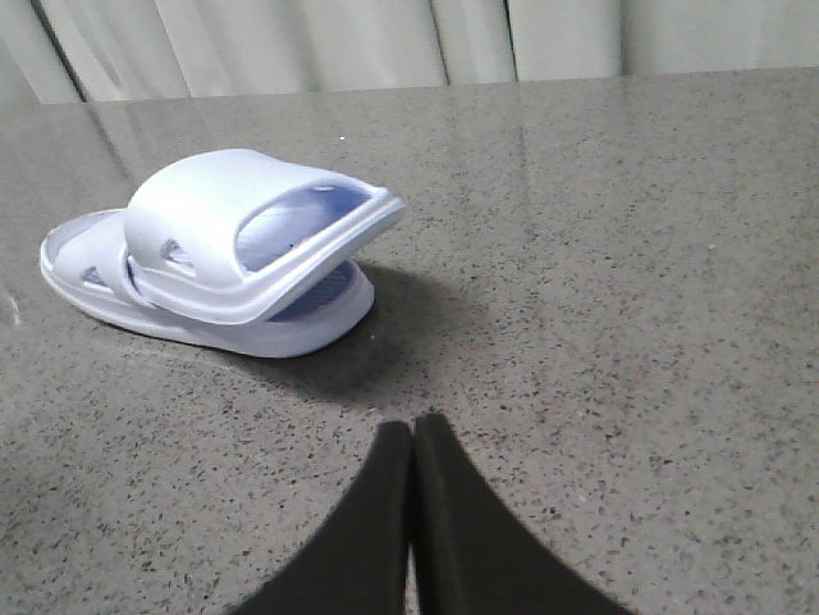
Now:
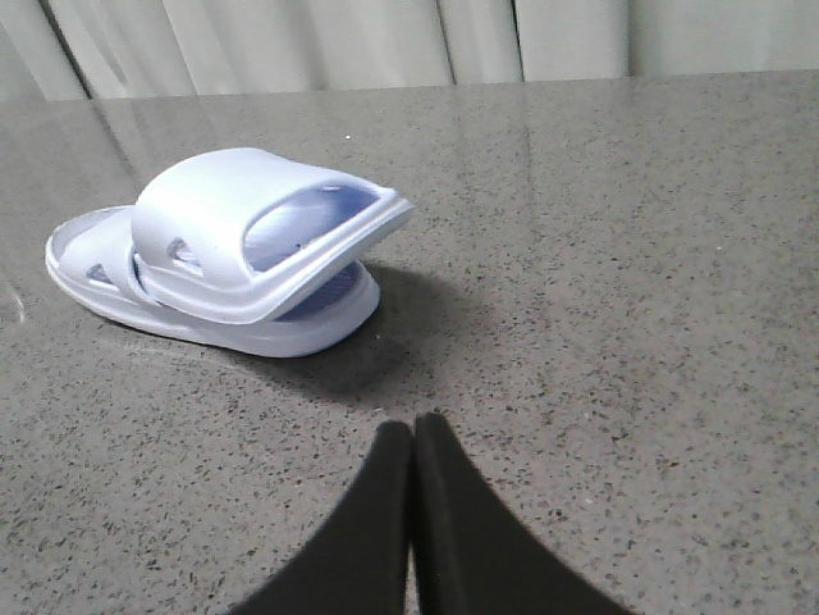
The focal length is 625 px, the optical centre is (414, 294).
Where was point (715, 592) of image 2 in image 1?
[708, 588]
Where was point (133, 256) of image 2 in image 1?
[127, 258]
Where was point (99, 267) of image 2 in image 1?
[93, 269]
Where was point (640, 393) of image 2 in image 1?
[633, 392]
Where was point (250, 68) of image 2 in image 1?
[244, 70]
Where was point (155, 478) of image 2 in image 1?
[150, 479]
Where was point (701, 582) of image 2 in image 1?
[694, 578]
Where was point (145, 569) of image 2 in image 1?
[140, 570]
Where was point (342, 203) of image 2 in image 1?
[333, 202]
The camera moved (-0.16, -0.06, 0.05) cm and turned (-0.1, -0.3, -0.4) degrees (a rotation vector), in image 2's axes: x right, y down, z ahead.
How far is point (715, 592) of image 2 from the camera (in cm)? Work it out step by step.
Match in image 1: (708, 588)
Lens distortion: small
Corrected for the turn = (708, 588) rotated by (0.1, 0.3, 0.4) degrees = (710, 589)
Disparity in x = 710 - 715 = -5 px, too small to triangulate
Estimated depth ~ 19.4 cm
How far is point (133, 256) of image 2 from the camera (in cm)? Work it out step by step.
Match in image 1: (127, 258)
Lens distortion: small
Corrected for the turn = (127, 258) rotated by (0.1, 0.3, 0.4) degrees = (131, 255)
Disparity in x = 131 - 133 = -2 px, too small to triangulate
Estimated depth ~ 34.7 cm
